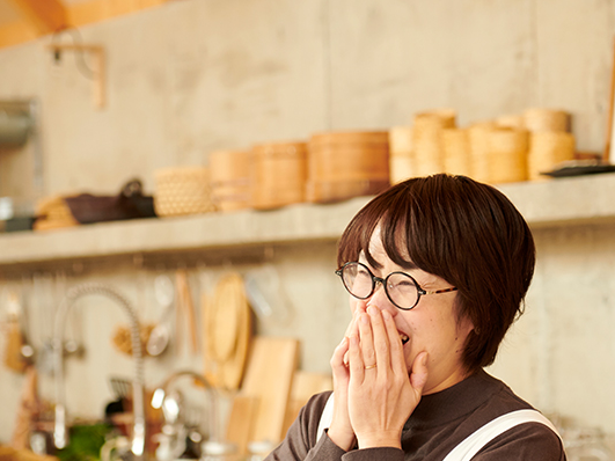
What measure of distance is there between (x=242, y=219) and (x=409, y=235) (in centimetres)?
246

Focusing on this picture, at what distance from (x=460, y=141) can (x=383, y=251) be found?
1.87m

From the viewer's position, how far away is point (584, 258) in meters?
3.52

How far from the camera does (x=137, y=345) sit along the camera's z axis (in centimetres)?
454

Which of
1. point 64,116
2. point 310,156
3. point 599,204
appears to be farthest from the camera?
point 64,116

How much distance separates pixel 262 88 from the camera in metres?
4.64

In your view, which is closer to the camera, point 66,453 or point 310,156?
point 310,156

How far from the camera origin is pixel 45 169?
19.1 ft

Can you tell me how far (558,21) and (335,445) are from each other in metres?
2.31

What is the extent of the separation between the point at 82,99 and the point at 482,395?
4.25 m

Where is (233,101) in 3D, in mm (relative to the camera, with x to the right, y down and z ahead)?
(-278, -484, 4781)

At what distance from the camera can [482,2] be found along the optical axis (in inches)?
150

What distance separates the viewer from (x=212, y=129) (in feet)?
16.0

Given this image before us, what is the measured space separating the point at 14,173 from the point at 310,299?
218cm

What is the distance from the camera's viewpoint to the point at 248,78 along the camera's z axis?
4701mm

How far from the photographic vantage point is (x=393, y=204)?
1.56 metres

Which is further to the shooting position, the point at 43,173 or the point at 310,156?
the point at 43,173

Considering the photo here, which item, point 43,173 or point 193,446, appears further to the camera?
point 43,173

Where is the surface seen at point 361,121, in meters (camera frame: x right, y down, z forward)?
(0.18, -0.36, 4.21)

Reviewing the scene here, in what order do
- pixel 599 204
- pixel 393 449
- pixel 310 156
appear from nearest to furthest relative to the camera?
pixel 393 449 → pixel 599 204 → pixel 310 156

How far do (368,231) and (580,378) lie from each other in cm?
210

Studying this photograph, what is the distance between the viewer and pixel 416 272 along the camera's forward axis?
1532 mm

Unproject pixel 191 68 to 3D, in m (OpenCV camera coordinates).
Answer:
(-0.45, -0.63, 4.97)
